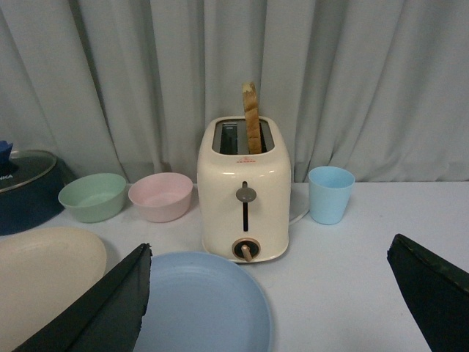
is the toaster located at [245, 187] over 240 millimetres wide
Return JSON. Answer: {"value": false}
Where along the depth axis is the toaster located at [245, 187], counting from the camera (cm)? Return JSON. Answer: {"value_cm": 34.6}
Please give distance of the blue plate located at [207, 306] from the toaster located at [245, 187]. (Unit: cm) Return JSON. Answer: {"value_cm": 15.8}
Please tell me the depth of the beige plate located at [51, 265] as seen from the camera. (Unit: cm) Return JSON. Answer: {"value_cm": 42.5}
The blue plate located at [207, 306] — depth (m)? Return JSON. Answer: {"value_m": 0.366}
